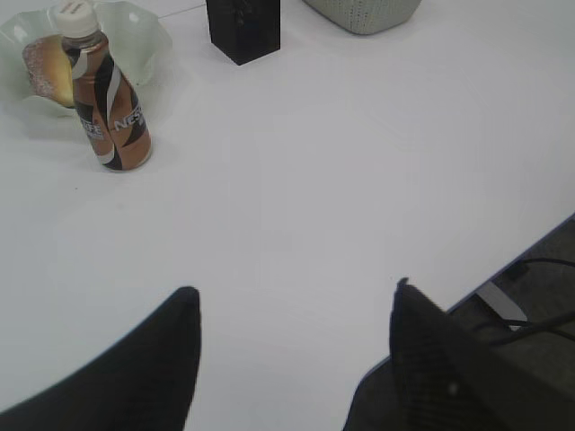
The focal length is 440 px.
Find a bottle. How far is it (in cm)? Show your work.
Pixel: (106, 103)
Endpoints: (74, 95), (123, 74)
Span in the image = √((123 - 74)² + (95 - 74)²) = 53 px
Actual span ≈ 4.7 cm
Depth = focal length · actual span / span in the image = 440 · 4.7 / 53 = 39.0 cm
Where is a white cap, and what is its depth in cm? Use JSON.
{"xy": [76, 20], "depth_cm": 35.4}
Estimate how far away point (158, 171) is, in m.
0.475
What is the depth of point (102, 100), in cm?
40.3
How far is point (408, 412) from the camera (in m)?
0.106
